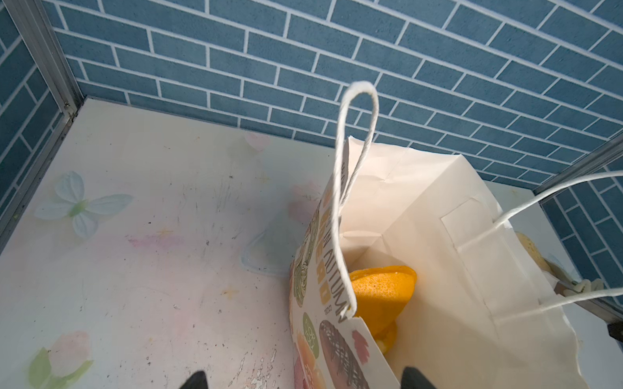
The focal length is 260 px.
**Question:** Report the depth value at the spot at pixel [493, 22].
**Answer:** 18.8 inches

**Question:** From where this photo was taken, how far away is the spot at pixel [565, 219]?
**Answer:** 30.6 inches

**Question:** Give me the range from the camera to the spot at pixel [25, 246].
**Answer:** 13.3 inches

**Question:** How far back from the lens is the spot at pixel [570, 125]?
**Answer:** 25.9 inches

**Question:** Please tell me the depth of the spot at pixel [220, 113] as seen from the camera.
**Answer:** 22.5 inches

